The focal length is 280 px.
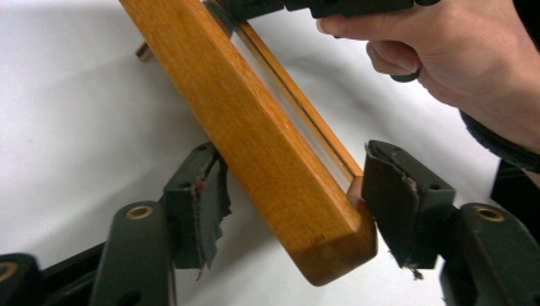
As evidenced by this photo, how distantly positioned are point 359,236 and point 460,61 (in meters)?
0.134

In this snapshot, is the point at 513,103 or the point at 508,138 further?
the point at 508,138

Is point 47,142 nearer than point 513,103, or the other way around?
point 47,142

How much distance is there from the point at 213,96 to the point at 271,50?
16.5 centimetres

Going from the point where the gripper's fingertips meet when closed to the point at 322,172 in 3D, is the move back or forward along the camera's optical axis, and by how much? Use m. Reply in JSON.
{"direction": "back", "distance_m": 0.028}

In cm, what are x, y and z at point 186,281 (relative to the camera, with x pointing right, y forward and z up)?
(-3.8, 12.6, -5.8)

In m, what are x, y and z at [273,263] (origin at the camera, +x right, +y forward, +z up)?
(0.002, 0.147, -0.058)

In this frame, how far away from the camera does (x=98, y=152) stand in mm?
136

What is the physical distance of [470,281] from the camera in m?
0.060

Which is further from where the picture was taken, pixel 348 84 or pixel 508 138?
pixel 348 84

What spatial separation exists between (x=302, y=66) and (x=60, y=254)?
208 mm

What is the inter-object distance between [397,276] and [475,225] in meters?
0.134

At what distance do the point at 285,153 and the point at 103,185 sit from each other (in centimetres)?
9.8

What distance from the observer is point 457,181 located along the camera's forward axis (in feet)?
0.840

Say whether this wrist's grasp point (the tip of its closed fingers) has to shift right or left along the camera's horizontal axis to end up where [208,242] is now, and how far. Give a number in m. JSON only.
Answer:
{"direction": "left", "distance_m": 0.027}

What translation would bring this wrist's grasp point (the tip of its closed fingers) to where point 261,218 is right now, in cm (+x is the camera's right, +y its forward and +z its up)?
(-1.5, 4.5, -3.5)

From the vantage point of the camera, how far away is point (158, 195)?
13.9 cm

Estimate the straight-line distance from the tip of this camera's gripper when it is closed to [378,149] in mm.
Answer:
33

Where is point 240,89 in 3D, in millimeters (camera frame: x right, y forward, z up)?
(-9, 84, 19)

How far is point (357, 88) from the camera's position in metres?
0.261

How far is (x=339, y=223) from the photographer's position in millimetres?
80

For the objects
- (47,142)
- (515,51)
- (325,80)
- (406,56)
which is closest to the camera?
(47,142)

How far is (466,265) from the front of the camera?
0.199 ft

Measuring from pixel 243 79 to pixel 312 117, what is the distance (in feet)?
0.264

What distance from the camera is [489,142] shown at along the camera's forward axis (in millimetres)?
206

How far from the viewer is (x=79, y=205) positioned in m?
0.122

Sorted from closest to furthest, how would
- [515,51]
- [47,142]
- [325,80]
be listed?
[47,142] < [515,51] < [325,80]
